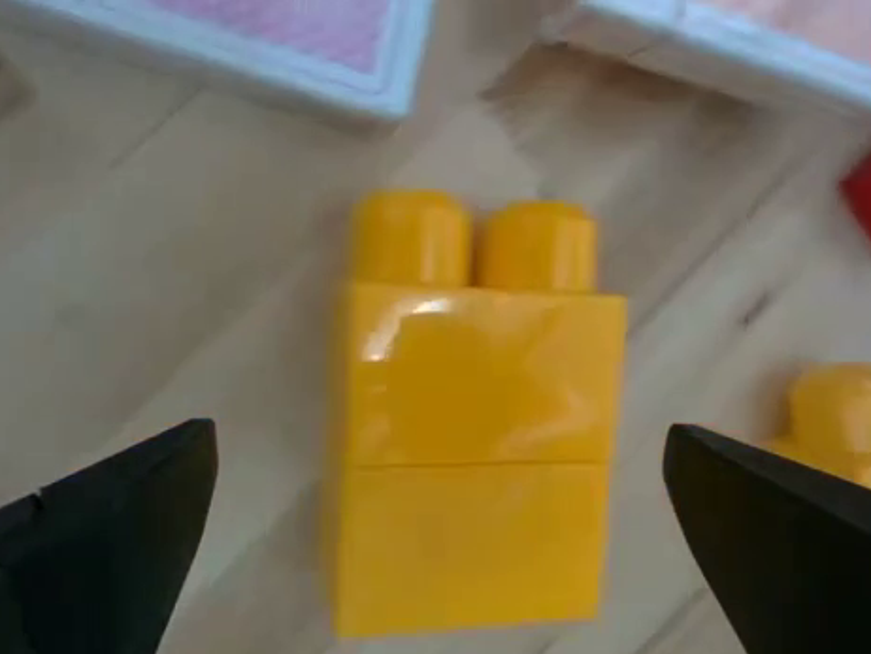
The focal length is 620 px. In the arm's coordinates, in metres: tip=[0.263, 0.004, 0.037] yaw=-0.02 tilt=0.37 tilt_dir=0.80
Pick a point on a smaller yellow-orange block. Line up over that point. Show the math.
Smaller yellow-orange block: pixel (862, 449)
Where the gripper would land: (415, 423)
Offset right in the image ≈ 0.125 m
Offset up in the image ≈ -0.014 m
Image right, in the arm's axes = (cos(yaw), sin(yaw)) = (cos(-0.02), sin(-0.02)) = (1.000, -0.020)
Image up, in the arm's axes = (-sin(yaw), cos(yaw)) = (0.020, 1.000)
Move = offset right × image right + offset up × image up = 0.125 × (1.000, -0.020) + (-0.014) × (0.020, 1.000) = (0.125, -0.017) m
Target = tip + move = (0.263, 0.004) + (0.125, -0.017) = (0.388, -0.013) m
Distance to move = √(0.125² + (-0.017)²) = 0.126 m
Lined up already (within 0.02 m)? 0.126 ≥ 0.02, so no
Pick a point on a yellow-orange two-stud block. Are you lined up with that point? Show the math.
Yellow-orange two-stud block: pixel (477, 415)
Where the gripper would land: (415, 423)
Offset right in the image ≈ 0.013 m
Offset up in the image ≈ 0.001 m
Image right, in the arm's axes = (cos(yaw), sin(yaw)) = (cos(-0.02), sin(-0.02)) = (1.000, -0.020)
Image up, in the arm's axes = (-sin(yaw), cos(yaw)) = (0.020, 1.000)
Move = offset right × image right + offset up × image up = 0.013 × (1.000, -0.020) + 0.001 × (0.020, 1.000) = (0.013, 0.001) m
Target = tip + move = (0.263, 0.004) + (0.013, 0.001) = (0.276, 0.005) m
Distance to move = √(0.013² + 0.001²) = 0.013 m
Lined up (within 0.02 m)? 0.013 < 0.02, so yes
